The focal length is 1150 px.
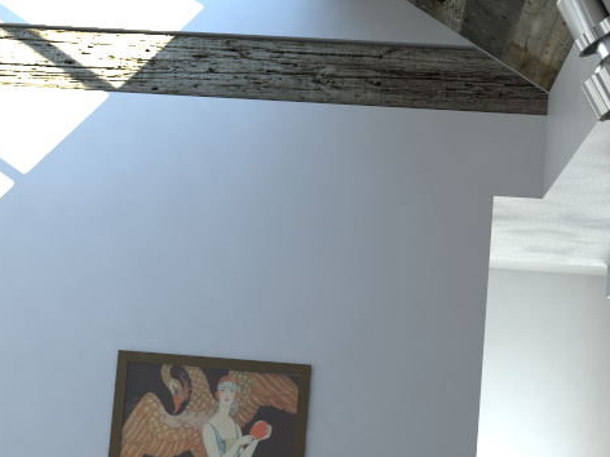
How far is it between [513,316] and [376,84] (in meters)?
6.53

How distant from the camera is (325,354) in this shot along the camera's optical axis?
4270 millimetres

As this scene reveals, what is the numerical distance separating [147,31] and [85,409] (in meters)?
1.50

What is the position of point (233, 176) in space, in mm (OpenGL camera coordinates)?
(-275, 198, -4409)

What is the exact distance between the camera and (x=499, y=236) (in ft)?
17.0

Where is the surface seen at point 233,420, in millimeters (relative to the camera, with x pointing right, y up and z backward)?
(-268, -718, -4243)

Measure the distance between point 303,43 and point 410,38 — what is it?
1.36 ft

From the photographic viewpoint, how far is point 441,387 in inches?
166

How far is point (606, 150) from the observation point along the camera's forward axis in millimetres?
3557

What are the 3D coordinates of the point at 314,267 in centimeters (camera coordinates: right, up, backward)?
(4, -15, -433)

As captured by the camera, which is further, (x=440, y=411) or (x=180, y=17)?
(x=180, y=17)

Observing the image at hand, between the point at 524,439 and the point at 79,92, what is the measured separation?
7.03 metres

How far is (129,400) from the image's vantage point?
14.0ft

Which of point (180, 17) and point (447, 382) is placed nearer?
point (447, 382)

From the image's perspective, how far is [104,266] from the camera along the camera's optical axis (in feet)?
14.4

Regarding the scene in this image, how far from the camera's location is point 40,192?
4447 millimetres

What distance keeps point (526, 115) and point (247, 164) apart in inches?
42.0

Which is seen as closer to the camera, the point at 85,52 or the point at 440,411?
the point at 440,411

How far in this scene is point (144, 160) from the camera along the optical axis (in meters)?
4.44

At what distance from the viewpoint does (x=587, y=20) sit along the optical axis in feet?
8.27

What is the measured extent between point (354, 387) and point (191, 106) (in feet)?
4.11
